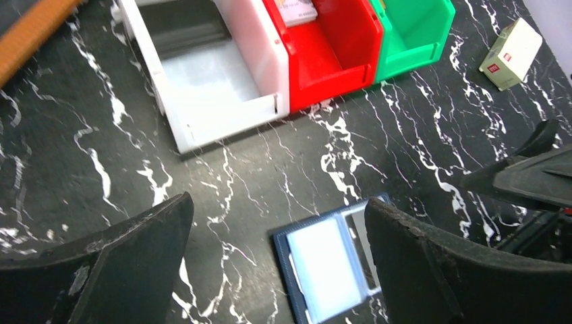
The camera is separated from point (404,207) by 36.7 cm.
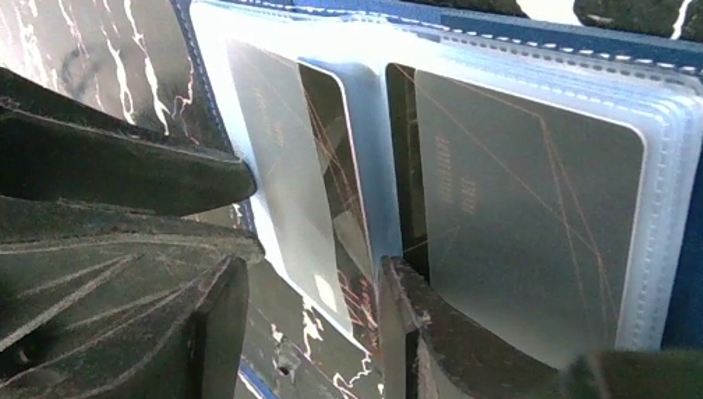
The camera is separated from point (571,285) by 10.8 cm.
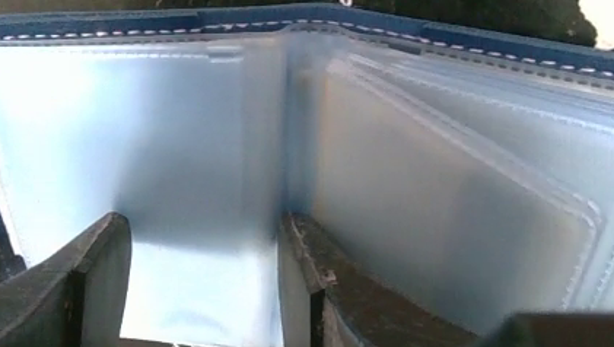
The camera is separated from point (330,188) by 13.5 cm.
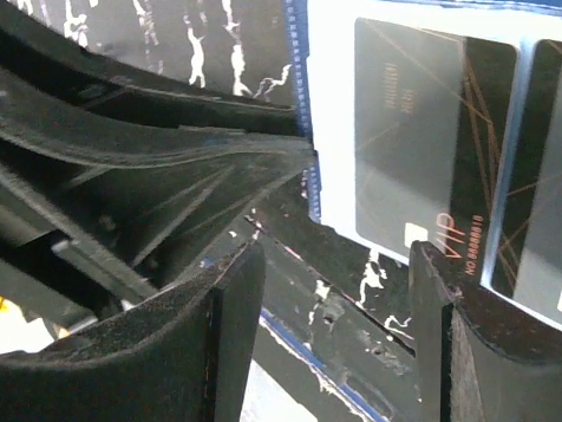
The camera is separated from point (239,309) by 12.0 cm.
